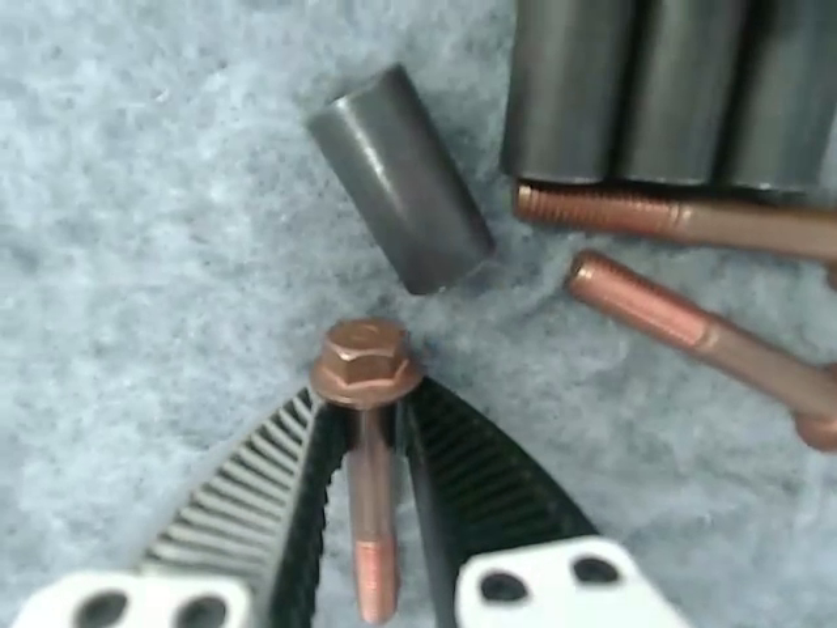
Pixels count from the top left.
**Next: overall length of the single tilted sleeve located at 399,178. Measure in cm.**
3.4 centimeters

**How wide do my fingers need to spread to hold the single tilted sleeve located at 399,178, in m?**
0.017 meters

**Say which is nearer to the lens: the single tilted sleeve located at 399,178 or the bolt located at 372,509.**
the single tilted sleeve

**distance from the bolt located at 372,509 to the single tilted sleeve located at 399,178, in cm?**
6.8 centimeters

